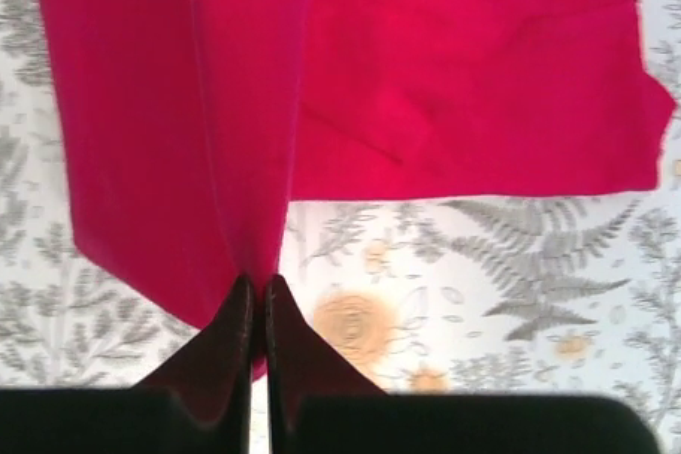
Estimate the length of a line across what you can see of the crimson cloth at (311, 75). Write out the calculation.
Physical size ≈ 28.4 cm
Edges: (56, 90), (641, 57)
Apparent size = sqrt((641 - 56)^2 + (90 - 57)^2) = 586 px
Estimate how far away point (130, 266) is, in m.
0.289
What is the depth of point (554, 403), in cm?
3.4
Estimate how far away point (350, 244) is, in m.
0.306
